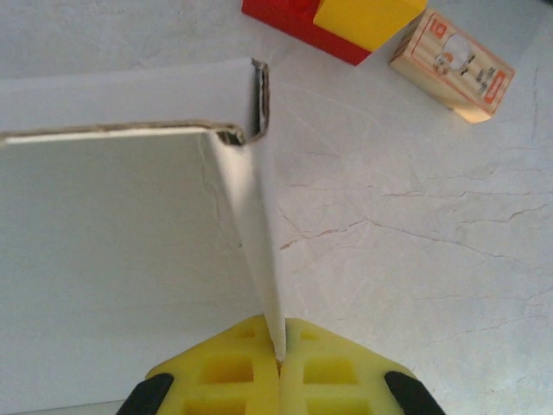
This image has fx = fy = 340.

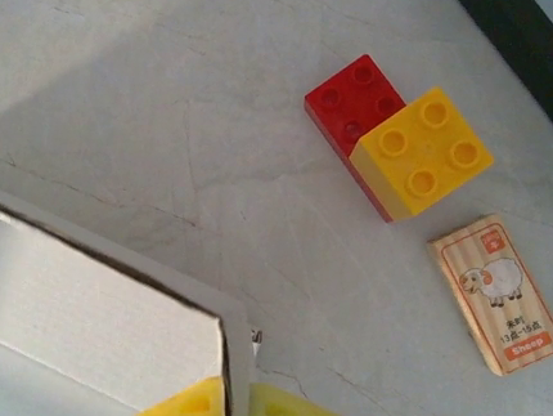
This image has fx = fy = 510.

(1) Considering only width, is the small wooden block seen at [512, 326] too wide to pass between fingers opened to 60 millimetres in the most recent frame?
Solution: No
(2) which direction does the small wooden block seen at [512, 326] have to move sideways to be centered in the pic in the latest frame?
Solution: Left
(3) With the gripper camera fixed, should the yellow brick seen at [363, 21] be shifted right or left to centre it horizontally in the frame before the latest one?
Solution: Left
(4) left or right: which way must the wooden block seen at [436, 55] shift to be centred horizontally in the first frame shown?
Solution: Left
